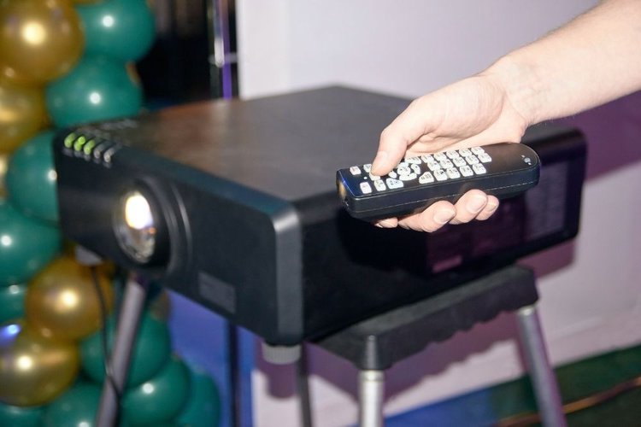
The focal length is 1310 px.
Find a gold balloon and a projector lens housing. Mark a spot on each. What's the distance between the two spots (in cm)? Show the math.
Gold balloon: at (66, 301), depth ≈ 171.8 cm
Projector lens housing: at (141, 226), depth ≈ 133.6 cm
Offset in the image plane ≈ 18.1 cm
Depth offset = 171.8 - 133.6 = 38.2 cm
Distance = √(offset in the image plane² + depth offset²) = √(18.1² + 38.2²) = 42.3 cm
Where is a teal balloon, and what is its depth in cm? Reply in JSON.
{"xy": [93, 92], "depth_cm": 167.3}
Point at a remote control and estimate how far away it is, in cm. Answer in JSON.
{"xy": [438, 180], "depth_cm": 117.6}
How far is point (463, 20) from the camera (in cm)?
200.7
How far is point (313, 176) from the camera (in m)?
1.292
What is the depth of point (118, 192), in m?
1.359
